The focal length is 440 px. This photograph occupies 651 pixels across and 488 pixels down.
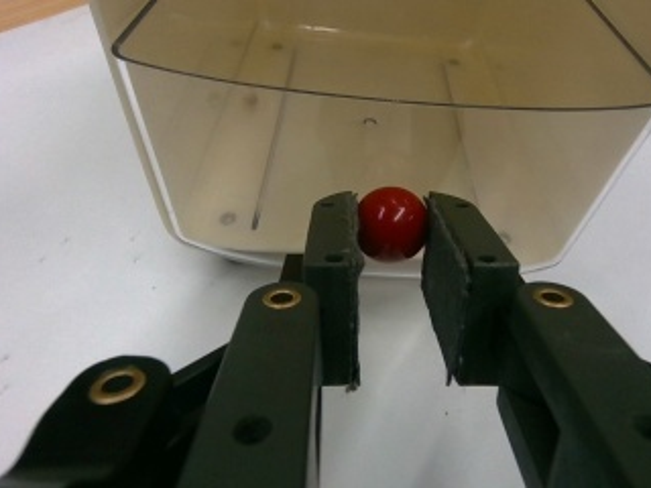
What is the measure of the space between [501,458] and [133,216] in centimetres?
15.2

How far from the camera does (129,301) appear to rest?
5.90 inches

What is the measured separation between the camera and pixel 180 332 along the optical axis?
0.14 metres

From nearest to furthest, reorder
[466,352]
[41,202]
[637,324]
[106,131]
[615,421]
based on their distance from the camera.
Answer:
[615,421] < [466,352] < [637,324] < [41,202] < [106,131]

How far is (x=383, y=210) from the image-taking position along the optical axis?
0.347 ft

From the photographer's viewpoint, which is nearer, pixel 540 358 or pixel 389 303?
pixel 540 358

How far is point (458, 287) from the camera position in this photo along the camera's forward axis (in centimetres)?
8.3

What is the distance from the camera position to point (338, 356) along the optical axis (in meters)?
0.08

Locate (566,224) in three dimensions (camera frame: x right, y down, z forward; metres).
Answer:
(0.075, -0.006, 0.132)

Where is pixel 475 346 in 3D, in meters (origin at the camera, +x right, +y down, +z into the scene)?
(0.029, 0.020, 0.083)

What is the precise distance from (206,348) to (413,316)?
6.8cm

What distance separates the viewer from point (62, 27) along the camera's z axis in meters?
0.27

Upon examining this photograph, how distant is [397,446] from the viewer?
12.1 centimetres

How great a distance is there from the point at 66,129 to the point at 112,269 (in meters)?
0.09

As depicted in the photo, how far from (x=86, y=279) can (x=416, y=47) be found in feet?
0.71

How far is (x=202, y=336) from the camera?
0.14 metres

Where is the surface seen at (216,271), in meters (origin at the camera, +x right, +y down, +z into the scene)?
(-0.038, 0.010, 0.159)

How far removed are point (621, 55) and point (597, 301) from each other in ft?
0.28

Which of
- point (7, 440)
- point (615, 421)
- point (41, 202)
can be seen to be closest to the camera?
point (615, 421)

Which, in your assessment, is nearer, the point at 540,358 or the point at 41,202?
the point at 540,358

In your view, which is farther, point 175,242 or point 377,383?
point 175,242

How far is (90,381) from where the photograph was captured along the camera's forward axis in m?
0.06
